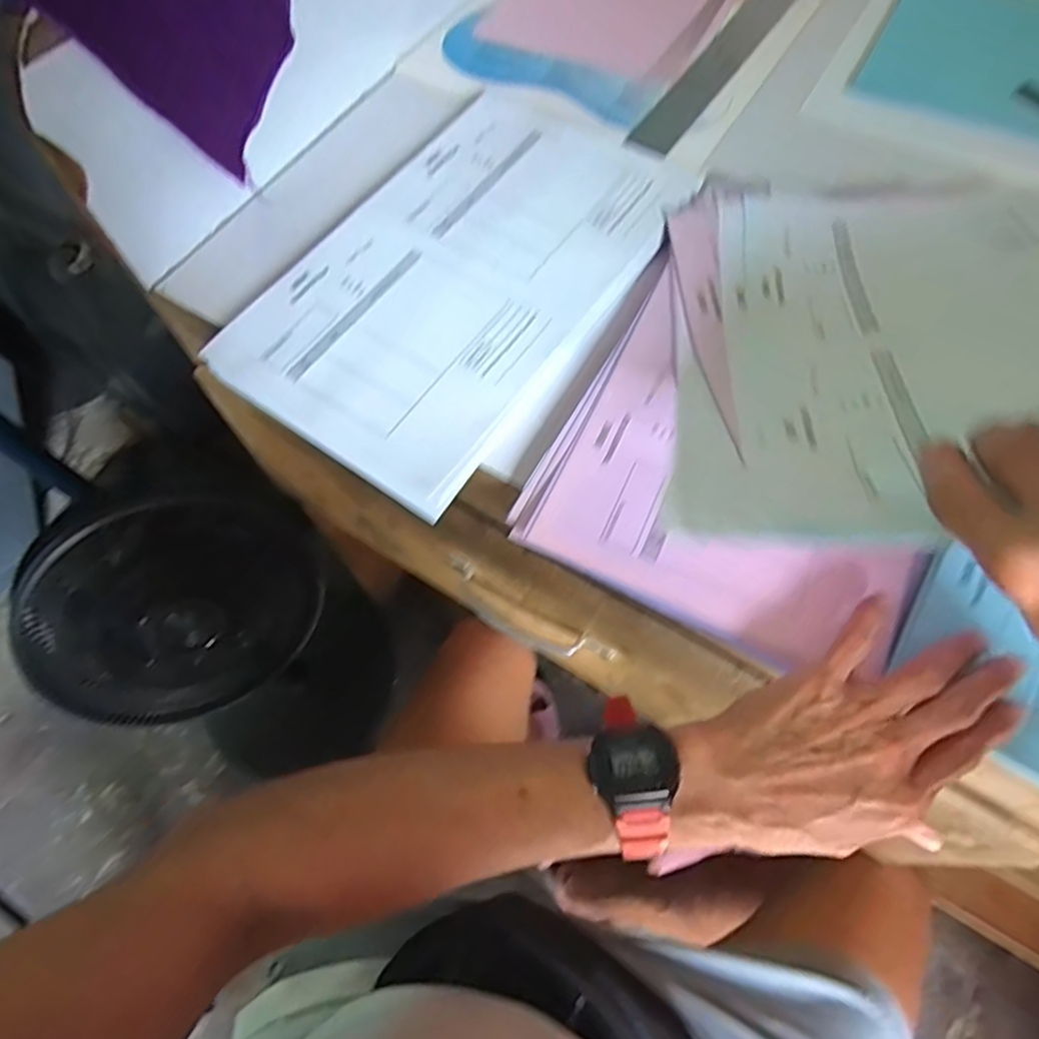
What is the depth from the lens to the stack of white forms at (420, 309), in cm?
51.5
